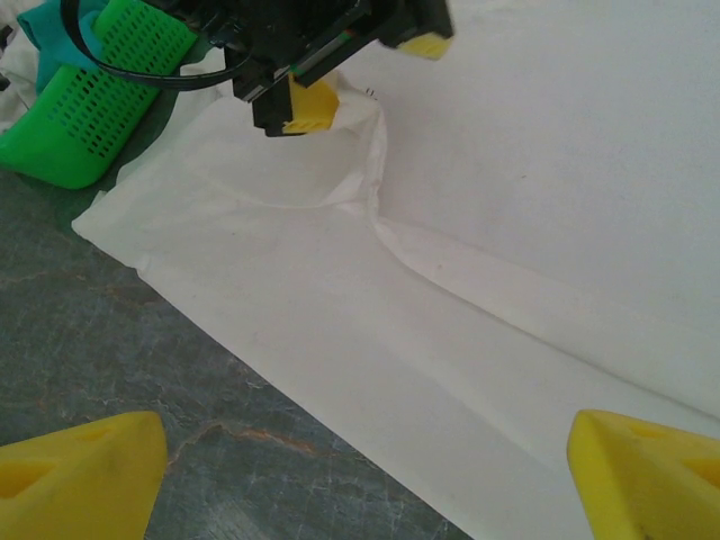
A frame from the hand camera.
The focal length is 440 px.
Let me know the depth of the spot at pixel (79, 171). In centimeters, please. Tell me briefly.

Close to 41.5 centimetres.

Work out how far the spot at pixel (692, 323) is from the camera's viewpoint. In centimeters, please. Tell me briefly.

About 22.3 centimetres.

What's the distance to the spot at pixel (332, 393) from the camera position (centimeters)? Tell me briefly.

About 27.0 centimetres.

How far is the spot at pixel (342, 389) from where the picture was taken (centimeters)? Tell me briefly.

Roughly 26.8 centimetres.

Is the spot at pixel (370, 415) or the spot at pixel (640, 30) the nearer one? Answer in a sentence.

That's the spot at pixel (370, 415).

